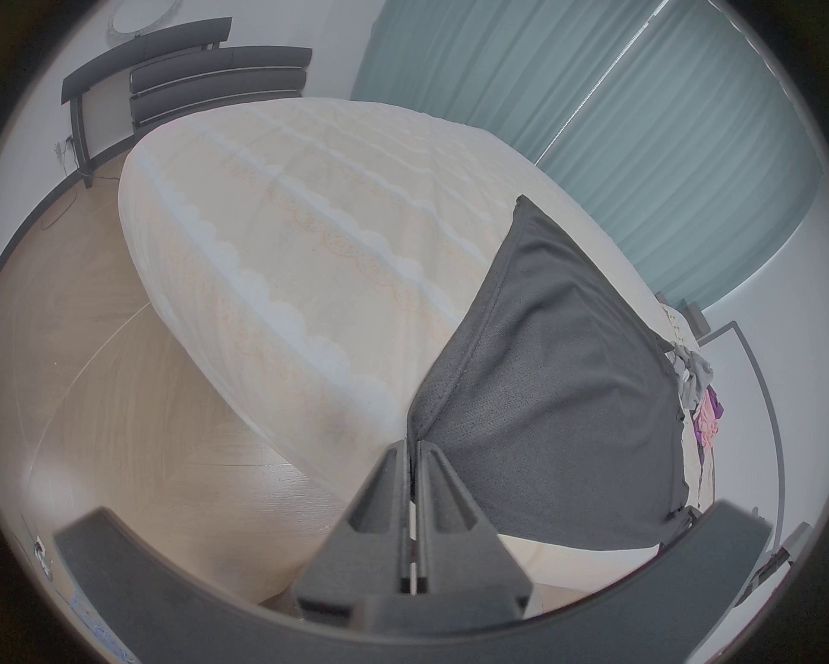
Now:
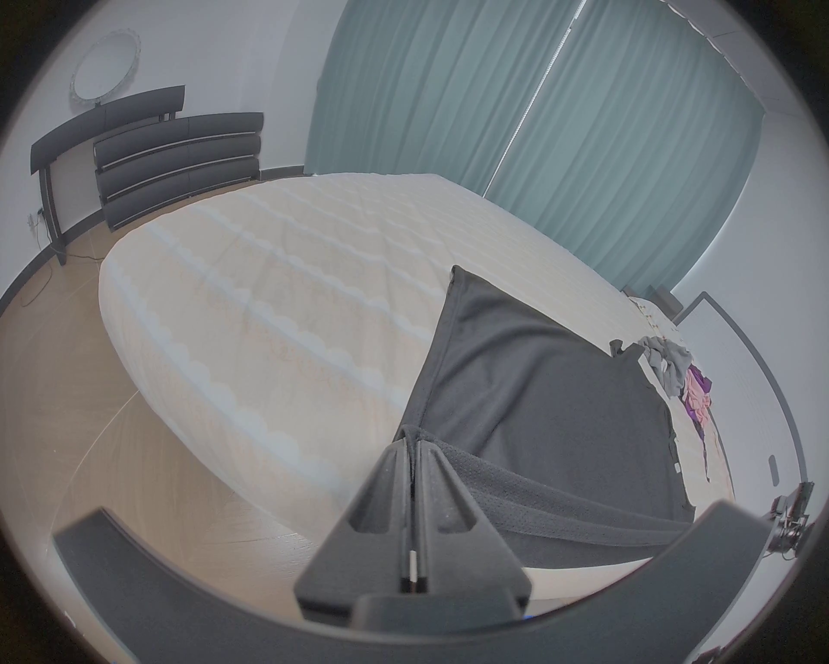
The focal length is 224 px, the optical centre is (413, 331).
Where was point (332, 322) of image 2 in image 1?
[370, 208]
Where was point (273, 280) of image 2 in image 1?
[309, 164]
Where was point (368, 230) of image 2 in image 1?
[417, 150]
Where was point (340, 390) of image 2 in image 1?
[369, 270]
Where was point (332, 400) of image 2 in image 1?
[357, 279]
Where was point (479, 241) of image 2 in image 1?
[529, 194]
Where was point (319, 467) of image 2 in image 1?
[323, 352]
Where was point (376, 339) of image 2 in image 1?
[418, 235]
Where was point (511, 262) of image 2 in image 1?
[559, 223]
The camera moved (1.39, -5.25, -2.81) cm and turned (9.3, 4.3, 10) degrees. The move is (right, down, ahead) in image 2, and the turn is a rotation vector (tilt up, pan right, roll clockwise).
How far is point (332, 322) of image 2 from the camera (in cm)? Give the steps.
Match in image 1: (370, 208)
Lens distortion: too large to triangulate
Depth by eye: about 19.6 cm
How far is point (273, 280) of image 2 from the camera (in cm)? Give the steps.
Match in image 1: (309, 164)
Lens distortion: too large to triangulate
Depth by eye: about 20.1 cm
